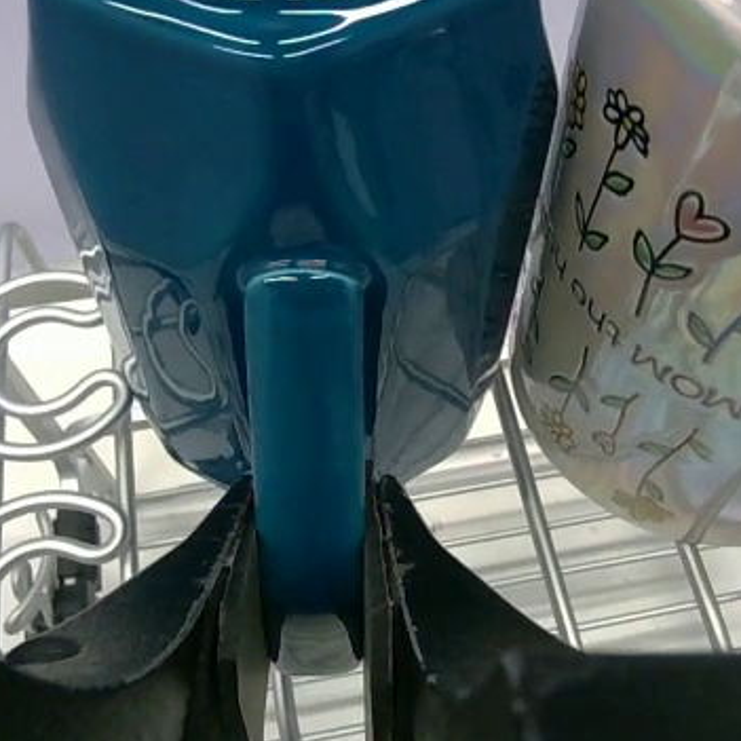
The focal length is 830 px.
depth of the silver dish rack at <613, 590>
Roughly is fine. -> 16 in.
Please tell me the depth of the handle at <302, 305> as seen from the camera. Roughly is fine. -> 4 in.
